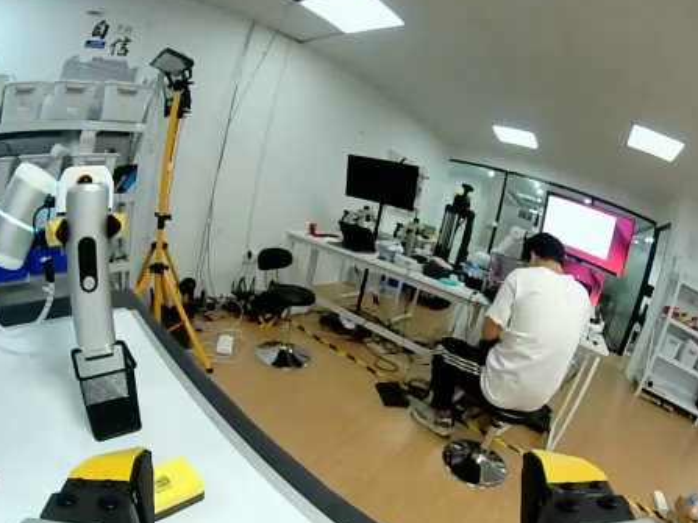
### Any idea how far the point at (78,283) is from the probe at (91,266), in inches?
Best guess: 0.9 inches.

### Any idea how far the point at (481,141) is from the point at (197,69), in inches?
Best guess: 169.3 inches.

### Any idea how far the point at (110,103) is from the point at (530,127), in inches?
Best guess: 172.3 inches.

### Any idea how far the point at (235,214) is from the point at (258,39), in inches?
Best guess: 66.9 inches.

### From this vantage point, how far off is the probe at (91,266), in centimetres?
About 25.6 centimetres.

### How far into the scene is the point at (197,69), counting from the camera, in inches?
The camera is 84.8 inches from the point at (197,69).

